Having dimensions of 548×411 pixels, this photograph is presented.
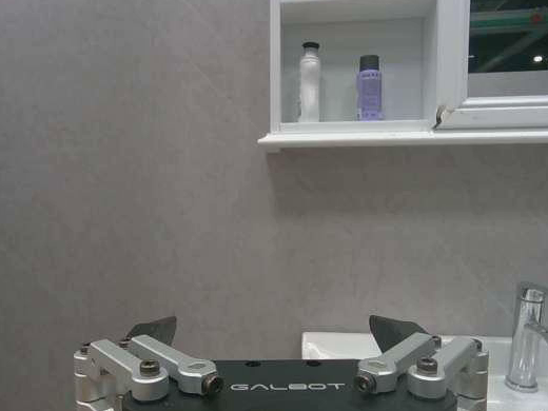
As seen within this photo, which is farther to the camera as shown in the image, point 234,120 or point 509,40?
point 234,120

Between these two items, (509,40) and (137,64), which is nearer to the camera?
(509,40)

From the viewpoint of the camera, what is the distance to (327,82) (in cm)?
82.3

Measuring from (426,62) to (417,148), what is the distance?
0.15m

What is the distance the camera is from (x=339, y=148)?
82.0 cm

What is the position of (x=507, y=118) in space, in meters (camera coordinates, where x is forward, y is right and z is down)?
(0.689, 0.373, -0.139)

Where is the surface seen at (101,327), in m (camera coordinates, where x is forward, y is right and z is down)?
(0.871, -0.375, 0.265)

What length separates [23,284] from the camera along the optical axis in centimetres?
87.9

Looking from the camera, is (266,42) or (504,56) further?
(266,42)

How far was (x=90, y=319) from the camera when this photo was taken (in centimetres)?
87.2

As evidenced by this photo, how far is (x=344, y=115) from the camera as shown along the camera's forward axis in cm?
82.5

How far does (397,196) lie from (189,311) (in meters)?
0.48

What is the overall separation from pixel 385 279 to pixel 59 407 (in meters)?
0.77

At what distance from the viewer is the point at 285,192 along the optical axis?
0.83m

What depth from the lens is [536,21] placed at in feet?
2.33

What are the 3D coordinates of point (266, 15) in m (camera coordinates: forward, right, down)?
(0.828, -0.016, -0.370)

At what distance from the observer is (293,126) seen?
0.72m

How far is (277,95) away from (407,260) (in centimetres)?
40.2

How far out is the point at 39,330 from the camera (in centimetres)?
88.1

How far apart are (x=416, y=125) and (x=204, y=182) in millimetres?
410

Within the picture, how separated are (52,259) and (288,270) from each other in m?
0.51
